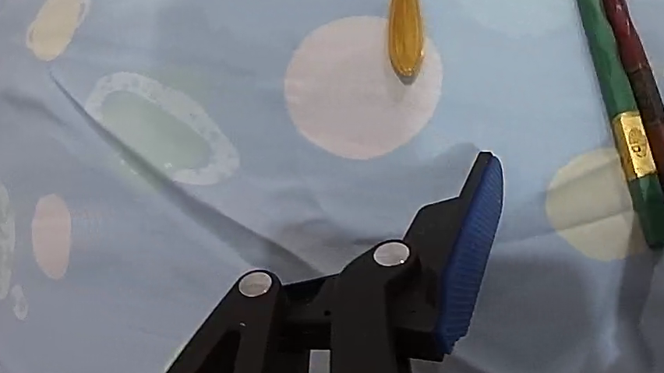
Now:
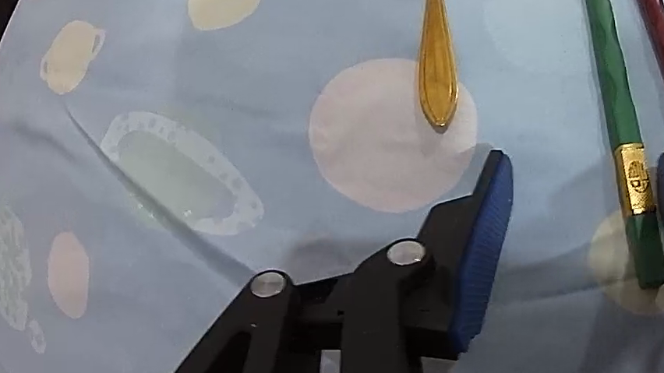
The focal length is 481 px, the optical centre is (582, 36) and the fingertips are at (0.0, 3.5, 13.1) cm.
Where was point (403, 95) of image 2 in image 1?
[373, 50]
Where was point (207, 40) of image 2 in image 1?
[190, 4]
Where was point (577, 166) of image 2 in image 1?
[540, 116]
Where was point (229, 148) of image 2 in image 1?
[209, 104]
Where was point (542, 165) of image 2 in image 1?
[506, 115]
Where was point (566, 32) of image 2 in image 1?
out of view
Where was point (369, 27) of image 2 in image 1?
out of view
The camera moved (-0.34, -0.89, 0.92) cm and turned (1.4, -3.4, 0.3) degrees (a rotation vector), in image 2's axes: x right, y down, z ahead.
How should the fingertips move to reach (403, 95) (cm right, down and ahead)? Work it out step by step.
Same point in image 1: (373, 50)
Lens distortion: noticeable, but triangulation still works here
Without the rotation = (373, 50) rotated by (-1.4, 3.4, -0.3) degrees = (406, 62)
Shift in y = 62 - 95 = -33 px
Pixels from centre = 62 - 36 = 26 px
Depth = (focal length × move down - pixels from centre × move ahead) / shift = (481 × (-0.89) - 26 × 0.92) / (-33) = (-428.09 - 23.92) / (-33) = -452.01 / (-33) = 13.7 cm
Right of the camera ≈ -5.4 cm
Down from the camera ≈ 1.8 cm
From the fingertips = (right, down, depth) - fingertips = (-5.4, 1.8, 13.7) - (0.0, 3.5, 13.1) = (-5.4, -1.7, 0.6) cm
Would closing now pinch that exact spot? no
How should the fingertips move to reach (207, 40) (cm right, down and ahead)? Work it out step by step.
Same point in image 1: (190, 4)
Lens distortion: too large to triangulate
Estimated depth ≈ 12.7 cm
Right of the camera ≈ -12.8 cm
Down from the camera ≈ 0.1 cm
From the fingertips = (right, down, depth) - fingertips = (-12.8, 0.1, 12.7) - (0.0, 3.5, 13.1) = (-12.8, -3.4, -0.4) cm
Would closing now pinch that exact spot? no
